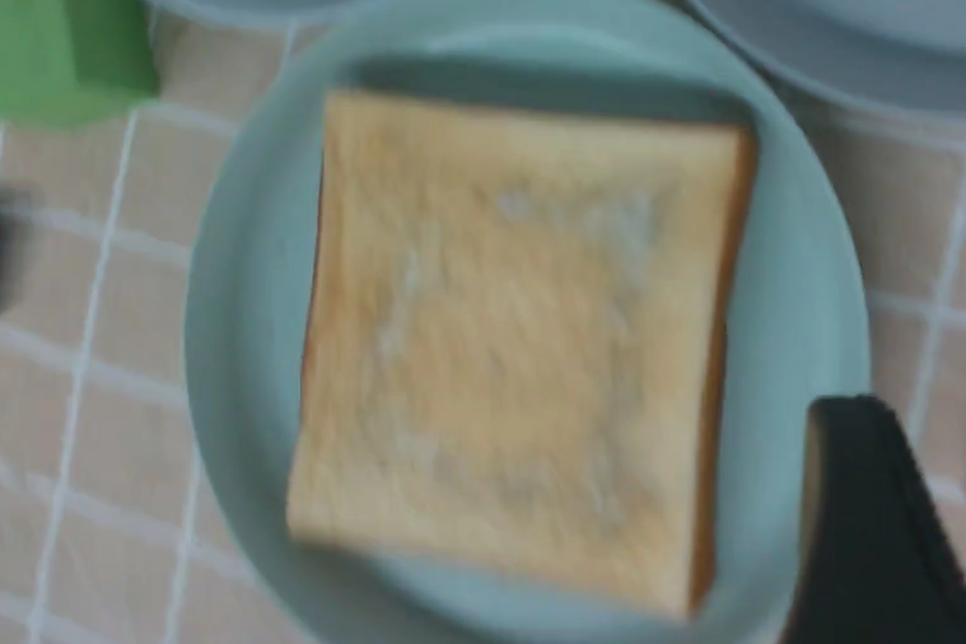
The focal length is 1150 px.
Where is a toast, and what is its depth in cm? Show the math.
Location: (514, 353)
Edge pixels: (498, 572), (542, 113)
Size in pixels = sqrt((542 - 498)^2 + (572 - 113)^2) = 461 px
Physical size ≈ 11.8 cm
Distance from the camera = focal length * physical size / size in pixels = 1150 * 11.8 / 461 = 29.4 cm
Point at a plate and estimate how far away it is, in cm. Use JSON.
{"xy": [514, 37], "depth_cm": 31.6}
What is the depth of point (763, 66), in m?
0.299
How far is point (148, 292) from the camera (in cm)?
35.4
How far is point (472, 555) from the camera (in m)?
0.297
